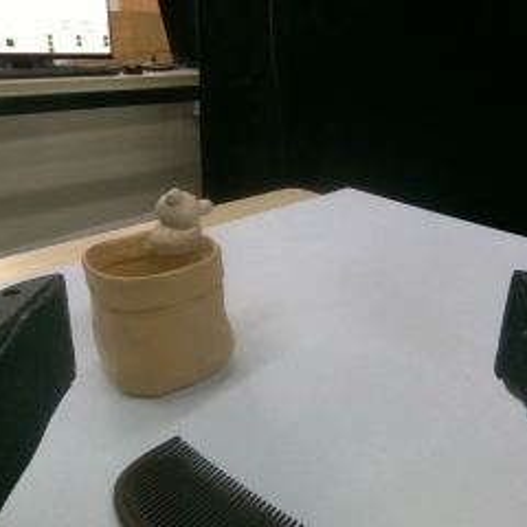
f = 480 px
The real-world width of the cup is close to 7.1 centimeters.
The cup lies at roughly 24.9 centimeters from the camera.
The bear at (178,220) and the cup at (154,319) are 6.3 centimeters apart.
